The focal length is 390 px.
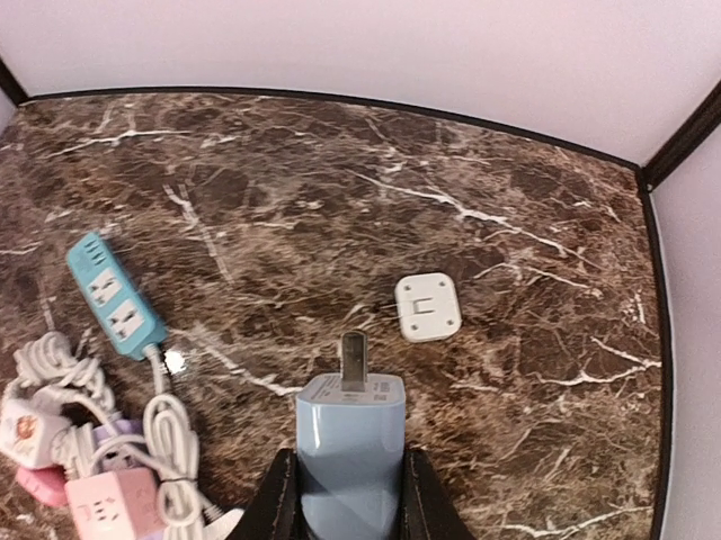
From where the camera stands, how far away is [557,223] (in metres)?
0.42

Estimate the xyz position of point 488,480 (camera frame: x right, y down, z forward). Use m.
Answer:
(0.132, 0.202, 0.317)

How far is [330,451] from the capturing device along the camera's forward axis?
81 millimetres

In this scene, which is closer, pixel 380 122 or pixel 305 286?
pixel 305 286

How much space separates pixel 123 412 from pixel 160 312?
11.5 centimetres

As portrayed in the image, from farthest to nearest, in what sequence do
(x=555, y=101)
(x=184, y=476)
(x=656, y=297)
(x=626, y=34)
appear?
1. (x=555, y=101)
2. (x=656, y=297)
3. (x=626, y=34)
4. (x=184, y=476)

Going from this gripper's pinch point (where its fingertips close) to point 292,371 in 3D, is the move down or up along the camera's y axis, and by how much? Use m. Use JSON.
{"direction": "down", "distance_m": 0.044}

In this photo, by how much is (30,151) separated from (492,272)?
2.358 ft

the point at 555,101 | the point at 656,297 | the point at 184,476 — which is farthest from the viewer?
the point at 555,101

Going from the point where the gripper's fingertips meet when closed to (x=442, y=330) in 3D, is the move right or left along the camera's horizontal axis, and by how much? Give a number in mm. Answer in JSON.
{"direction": "right", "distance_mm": 87}

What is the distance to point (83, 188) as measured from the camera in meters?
0.44

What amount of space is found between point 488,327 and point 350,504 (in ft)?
1.08

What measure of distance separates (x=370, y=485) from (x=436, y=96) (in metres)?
0.51

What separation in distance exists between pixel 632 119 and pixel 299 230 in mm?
489

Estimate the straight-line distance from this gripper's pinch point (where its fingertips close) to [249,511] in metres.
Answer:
0.04

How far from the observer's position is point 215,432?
332mm

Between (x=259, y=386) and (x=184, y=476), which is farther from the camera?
(x=259, y=386)

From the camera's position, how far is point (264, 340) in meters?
0.37

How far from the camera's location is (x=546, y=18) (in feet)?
1.09

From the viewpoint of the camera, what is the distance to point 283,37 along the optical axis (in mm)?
431

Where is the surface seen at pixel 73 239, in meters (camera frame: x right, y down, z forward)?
(-0.355, -0.041, 0.408)

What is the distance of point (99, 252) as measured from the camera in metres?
0.37

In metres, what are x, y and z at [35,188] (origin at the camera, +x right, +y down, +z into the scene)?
(-0.475, -0.125, 0.440)

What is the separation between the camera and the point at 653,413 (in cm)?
33.5

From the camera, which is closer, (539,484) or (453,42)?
(539,484)

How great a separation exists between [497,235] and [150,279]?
393mm

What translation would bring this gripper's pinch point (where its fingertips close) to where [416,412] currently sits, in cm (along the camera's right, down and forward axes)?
(6.2, 8.1, 25.0)
